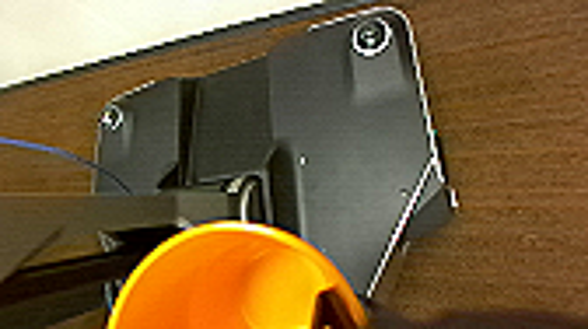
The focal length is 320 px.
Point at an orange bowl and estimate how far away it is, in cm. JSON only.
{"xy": [236, 281], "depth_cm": 17.0}
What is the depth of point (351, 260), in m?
0.410
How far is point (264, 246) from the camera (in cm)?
15.9
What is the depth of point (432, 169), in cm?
40.1
